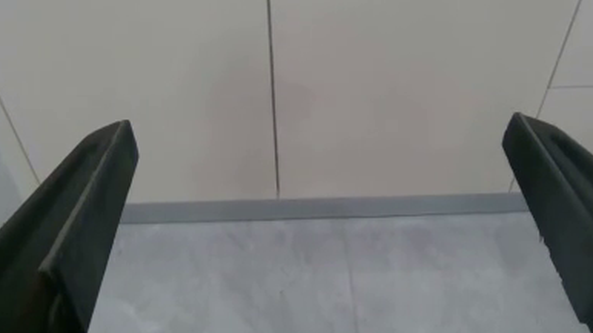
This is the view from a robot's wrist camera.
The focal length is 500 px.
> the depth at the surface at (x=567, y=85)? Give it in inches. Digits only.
30.6
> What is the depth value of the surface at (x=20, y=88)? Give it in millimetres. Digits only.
717
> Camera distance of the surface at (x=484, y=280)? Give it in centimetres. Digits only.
92.8
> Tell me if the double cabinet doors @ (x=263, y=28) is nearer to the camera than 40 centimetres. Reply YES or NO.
NO
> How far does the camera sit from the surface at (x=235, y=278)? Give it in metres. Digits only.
0.929
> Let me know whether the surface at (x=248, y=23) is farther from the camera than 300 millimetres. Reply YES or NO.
YES
